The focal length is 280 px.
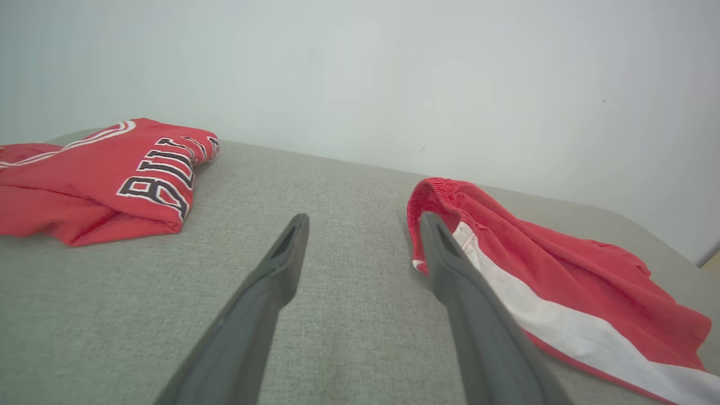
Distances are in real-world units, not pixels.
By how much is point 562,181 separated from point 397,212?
61.9 cm

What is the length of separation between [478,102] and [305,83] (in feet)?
1.203

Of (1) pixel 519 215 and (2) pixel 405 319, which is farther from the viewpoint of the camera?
(1) pixel 519 215

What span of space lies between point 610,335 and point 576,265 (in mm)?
59

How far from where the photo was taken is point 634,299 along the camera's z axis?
0.233 metres

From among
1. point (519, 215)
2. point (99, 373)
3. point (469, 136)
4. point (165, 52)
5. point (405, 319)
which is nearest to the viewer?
point (99, 373)

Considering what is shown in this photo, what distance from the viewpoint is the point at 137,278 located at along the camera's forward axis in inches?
7.68

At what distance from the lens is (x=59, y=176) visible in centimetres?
21.9

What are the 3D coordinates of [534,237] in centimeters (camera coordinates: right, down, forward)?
(15.7, 2.1, 24.4)

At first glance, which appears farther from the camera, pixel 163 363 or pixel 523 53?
pixel 523 53

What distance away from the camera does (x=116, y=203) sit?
0.221m

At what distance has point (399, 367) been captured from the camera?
0.187 meters

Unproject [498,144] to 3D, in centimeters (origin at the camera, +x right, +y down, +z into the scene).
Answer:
(32.2, -16.6, 63.8)

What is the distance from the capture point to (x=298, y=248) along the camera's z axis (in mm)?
96

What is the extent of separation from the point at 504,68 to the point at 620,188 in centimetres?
51.5

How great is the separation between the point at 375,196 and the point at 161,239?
0.231 meters

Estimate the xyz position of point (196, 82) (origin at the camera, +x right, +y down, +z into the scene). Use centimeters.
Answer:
(-32.0, -25.7, 51.8)

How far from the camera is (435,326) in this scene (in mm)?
217

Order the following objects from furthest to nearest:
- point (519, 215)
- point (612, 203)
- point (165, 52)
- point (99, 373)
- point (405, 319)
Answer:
point (612, 203), point (165, 52), point (519, 215), point (405, 319), point (99, 373)

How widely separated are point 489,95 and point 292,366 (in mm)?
626

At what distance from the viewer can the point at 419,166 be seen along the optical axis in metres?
0.650

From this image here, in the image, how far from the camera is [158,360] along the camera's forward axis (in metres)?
0.158

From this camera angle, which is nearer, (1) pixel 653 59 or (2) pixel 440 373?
(2) pixel 440 373
